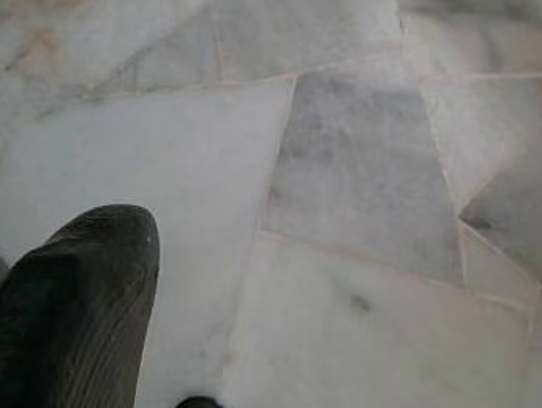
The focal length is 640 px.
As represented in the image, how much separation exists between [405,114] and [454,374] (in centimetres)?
28.1

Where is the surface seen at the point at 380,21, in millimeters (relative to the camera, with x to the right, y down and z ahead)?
(123, -207, 713)

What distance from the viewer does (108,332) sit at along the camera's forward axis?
0.247ft

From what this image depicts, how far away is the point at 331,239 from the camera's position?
67.8cm

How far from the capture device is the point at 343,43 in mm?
709

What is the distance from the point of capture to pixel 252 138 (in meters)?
0.695

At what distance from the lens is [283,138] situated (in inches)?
27.35

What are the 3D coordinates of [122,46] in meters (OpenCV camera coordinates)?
(-0.165, -0.176, 0.711)

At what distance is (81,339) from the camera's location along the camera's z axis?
0.222 feet

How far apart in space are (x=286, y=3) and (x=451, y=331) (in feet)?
1.313

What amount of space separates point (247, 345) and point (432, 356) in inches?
7.55

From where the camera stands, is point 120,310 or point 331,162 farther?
point 331,162

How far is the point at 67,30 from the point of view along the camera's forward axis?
0.715m

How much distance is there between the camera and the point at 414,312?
669 millimetres

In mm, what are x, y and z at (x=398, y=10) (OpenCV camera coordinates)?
(145, -221, 715)

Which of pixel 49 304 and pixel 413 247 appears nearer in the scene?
pixel 49 304

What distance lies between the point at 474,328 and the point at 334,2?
389 mm

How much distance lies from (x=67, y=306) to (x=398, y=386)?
0.634 meters

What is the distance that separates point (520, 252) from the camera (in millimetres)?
680

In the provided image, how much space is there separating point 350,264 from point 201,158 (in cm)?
19.5

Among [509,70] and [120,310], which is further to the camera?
[509,70]
